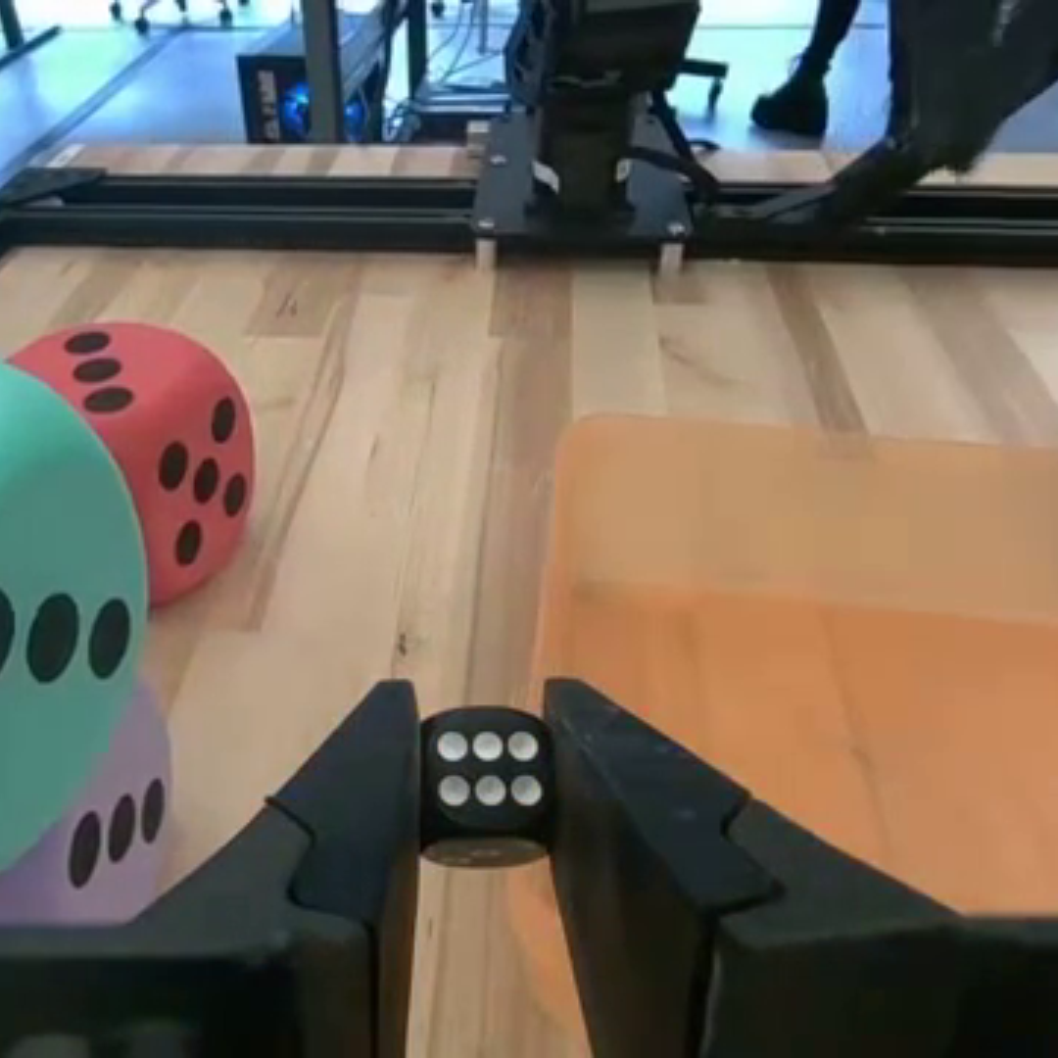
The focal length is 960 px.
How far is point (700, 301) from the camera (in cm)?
51.9
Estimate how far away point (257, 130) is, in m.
2.40
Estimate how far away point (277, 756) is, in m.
0.30
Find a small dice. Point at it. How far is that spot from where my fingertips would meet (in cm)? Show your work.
Where the fingertips would meet: at (485, 706), depth: about 11.0 cm
Small dice: at (486, 745), depth: about 9.7 cm
Forward = object depth - fingertip depth = 9.7 - 11.0 = -1.3 cm
Right of the fingertips: about -0.1 cm
Down from the fingertips: about 0.2 cm
Distance = sqrt(forward^2 + right^2 + down^2) = sqrt((-1.3)^2 + (-0.1)^2 + 0.2^2) = 1.3 cm
